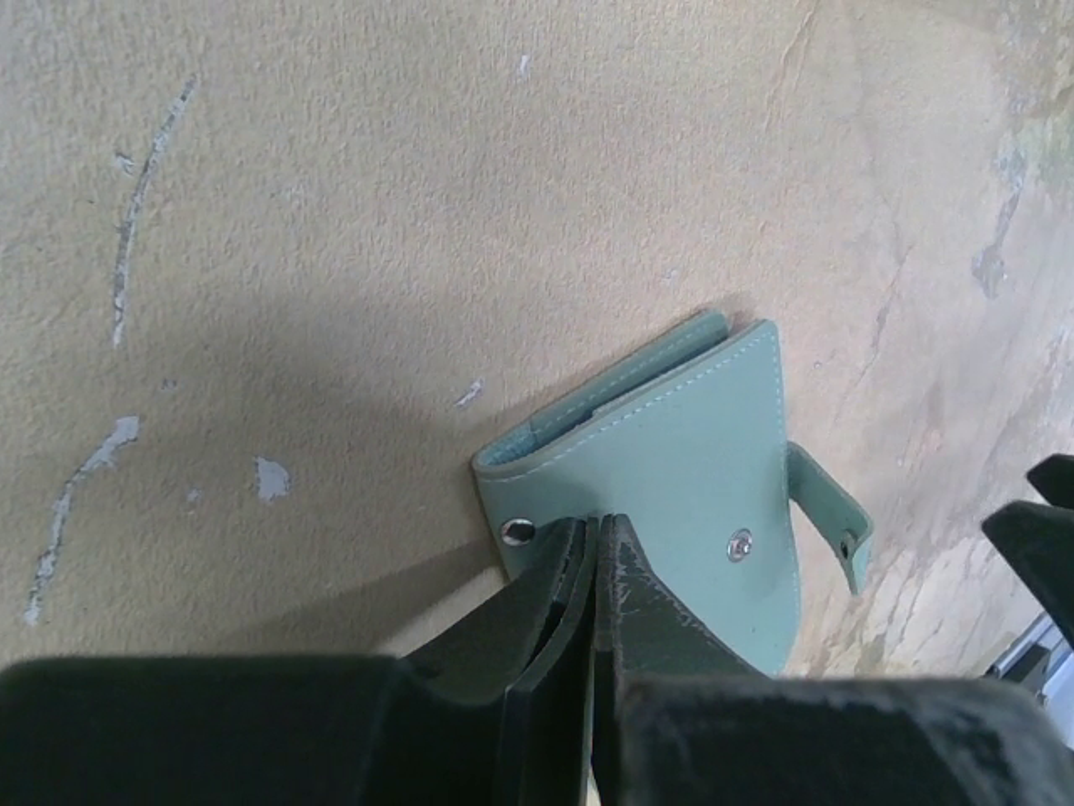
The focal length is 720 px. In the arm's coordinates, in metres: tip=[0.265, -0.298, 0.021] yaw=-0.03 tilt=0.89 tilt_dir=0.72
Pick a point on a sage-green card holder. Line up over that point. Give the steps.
Sage-green card holder: pixel (662, 449)
Spot straight below the gripper: (558, 512)
Offset right in the image ≈ 0.022 m
Offset up in the image ≈ 0.013 m
Image right, in the arm's axes = (cos(yaw), sin(yaw)) = (cos(-0.03), sin(-0.03)) = (1.000, -0.030)
Image up, in the arm's axes = (-sin(yaw), cos(yaw)) = (0.030, 1.000)
Move = offset right × image right + offset up × image up = 0.022 × (1.000, -0.030) + 0.013 × (0.030, 1.000) = (0.022, 0.012) m
Target = tip + move = (0.265, -0.298) + (0.022, 0.012) = (0.287, -0.286) m
Length of the move = √(0.022² + 0.012²) = 0.025 m
Lined up before the move (within 0.02 m)? 0.025 ≥ 0.02, so no
